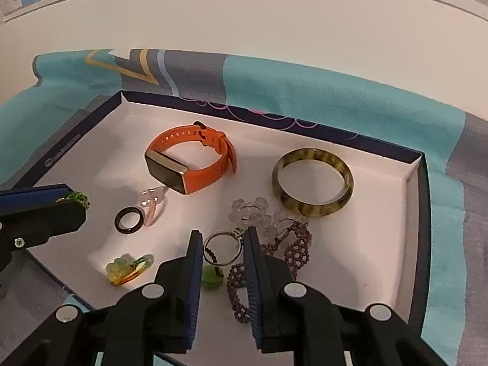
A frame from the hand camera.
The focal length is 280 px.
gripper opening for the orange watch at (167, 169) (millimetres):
66
